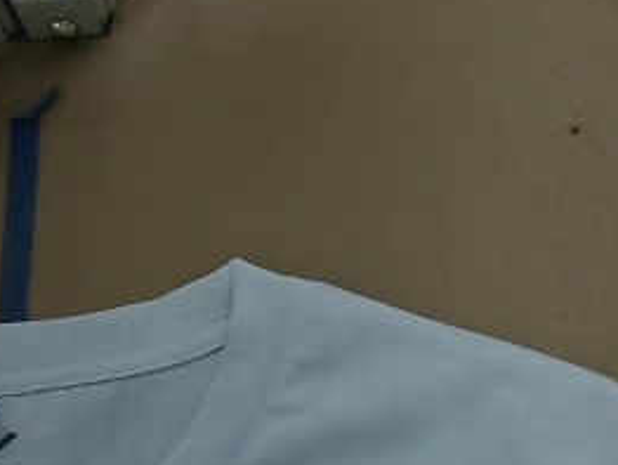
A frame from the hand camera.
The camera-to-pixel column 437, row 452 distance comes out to 0.321 metres.
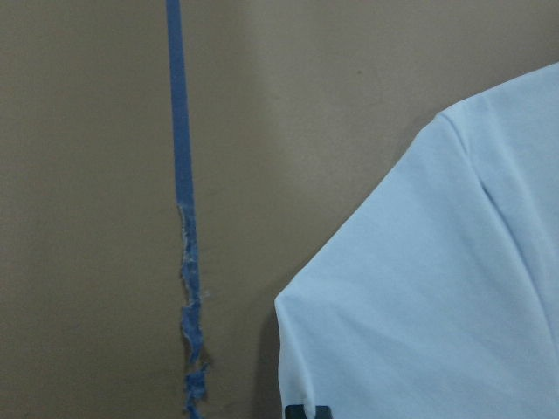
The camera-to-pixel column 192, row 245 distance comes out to 0.220 metres.
